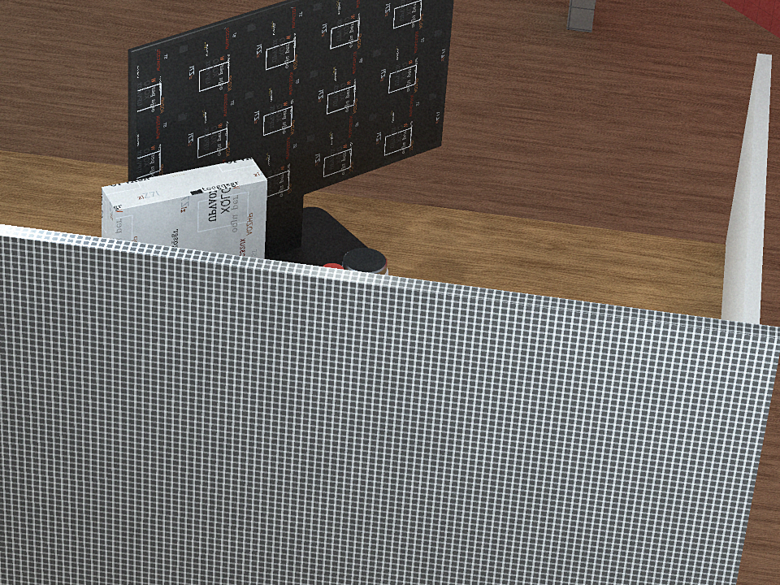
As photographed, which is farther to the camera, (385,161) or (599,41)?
(599,41)

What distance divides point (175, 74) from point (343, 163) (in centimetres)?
36.9

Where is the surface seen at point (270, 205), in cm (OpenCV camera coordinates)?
(-16.7, -12.1, 368.5)

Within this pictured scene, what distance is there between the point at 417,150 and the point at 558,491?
0.971m

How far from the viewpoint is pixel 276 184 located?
3.669m

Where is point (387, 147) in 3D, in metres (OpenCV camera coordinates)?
(-0.003, -0.207, 3.766)

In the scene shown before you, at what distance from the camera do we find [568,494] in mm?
2949

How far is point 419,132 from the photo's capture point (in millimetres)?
3789

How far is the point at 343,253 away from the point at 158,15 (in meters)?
2.412

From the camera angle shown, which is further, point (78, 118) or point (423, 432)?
point (78, 118)

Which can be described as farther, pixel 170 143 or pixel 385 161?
pixel 385 161

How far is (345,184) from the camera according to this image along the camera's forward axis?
557.0cm

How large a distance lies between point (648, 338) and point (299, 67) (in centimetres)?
93.5

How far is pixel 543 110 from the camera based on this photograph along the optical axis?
584.9 centimetres

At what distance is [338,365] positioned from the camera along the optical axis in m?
2.886

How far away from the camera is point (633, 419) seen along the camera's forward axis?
2873mm

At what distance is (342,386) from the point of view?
2.902m
